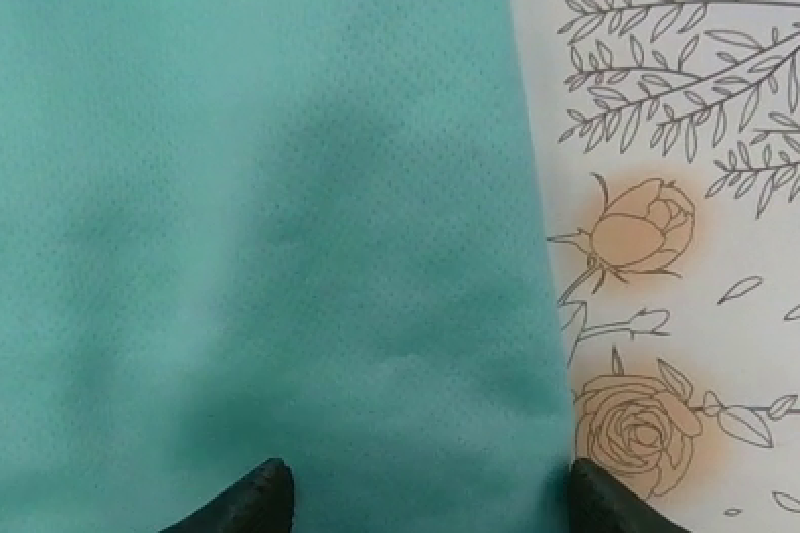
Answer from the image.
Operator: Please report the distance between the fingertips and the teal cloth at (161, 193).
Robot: 7.1 centimeters.
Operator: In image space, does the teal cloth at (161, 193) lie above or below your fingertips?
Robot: Above.
